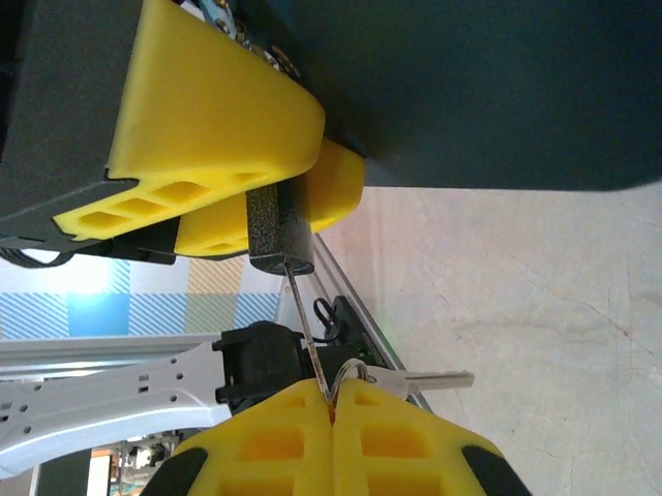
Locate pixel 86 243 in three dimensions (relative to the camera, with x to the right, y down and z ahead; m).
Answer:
(-0.057, -0.001, 0.097)

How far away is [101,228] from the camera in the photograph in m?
0.089

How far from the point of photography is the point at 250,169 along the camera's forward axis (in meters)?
0.077

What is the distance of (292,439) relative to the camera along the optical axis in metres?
0.072

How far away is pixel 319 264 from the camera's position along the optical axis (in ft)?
1.870

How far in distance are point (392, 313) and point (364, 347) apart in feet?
0.176

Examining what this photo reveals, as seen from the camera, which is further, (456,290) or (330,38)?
(456,290)

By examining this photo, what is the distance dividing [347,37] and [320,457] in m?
0.070

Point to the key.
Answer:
(313,351)

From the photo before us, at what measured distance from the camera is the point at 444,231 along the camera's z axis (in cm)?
32.6

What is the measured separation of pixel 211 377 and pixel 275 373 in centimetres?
5.4

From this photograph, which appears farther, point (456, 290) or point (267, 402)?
point (456, 290)

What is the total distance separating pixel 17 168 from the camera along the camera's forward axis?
7.9cm

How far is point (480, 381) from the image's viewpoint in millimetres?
282

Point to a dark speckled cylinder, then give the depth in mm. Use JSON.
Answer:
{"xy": [278, 227], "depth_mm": 86}

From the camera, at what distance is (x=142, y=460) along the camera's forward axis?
3.069 metres

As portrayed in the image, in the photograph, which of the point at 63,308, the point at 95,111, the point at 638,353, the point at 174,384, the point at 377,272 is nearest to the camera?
the point at 95,111

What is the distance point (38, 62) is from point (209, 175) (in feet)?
0.136

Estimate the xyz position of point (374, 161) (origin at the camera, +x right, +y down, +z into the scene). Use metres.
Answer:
(0.012, -0.022, 0.102)
